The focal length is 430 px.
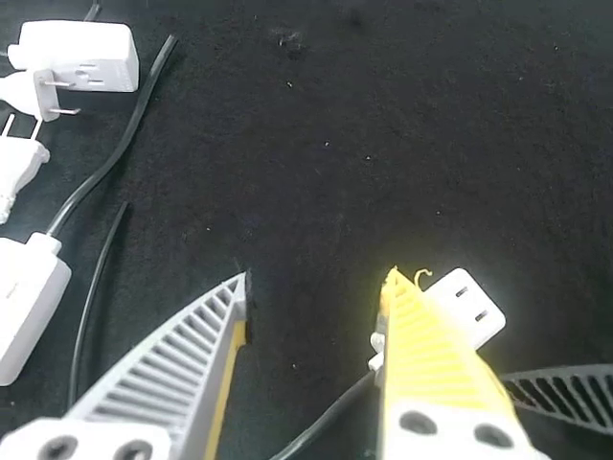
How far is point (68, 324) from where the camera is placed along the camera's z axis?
0.176 metres

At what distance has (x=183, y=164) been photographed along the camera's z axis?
21.7 cm

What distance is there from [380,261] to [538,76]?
17.4 cm

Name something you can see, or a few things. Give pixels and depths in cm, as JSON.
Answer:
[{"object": "white outlet adapter", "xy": [81, 52], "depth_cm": 20.5}]

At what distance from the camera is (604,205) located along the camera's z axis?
0.763 feet

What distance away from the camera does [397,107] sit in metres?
0.251

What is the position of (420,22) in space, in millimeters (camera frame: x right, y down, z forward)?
(83, -133, 290)

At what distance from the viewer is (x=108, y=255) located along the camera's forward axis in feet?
0.627

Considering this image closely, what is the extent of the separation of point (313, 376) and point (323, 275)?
0.144ft

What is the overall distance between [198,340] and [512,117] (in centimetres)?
23.6

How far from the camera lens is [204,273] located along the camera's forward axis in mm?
192

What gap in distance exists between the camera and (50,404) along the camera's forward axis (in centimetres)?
16.2

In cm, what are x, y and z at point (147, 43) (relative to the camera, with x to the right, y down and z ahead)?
(-8.5, -10.3, 25.1)

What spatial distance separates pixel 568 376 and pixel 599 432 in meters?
0.016

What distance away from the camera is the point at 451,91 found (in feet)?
0.861

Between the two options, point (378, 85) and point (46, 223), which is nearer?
point (46, 223)

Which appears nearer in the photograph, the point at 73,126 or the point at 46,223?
the point at 46,223

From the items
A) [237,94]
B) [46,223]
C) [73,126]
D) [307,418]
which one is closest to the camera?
[307,418]
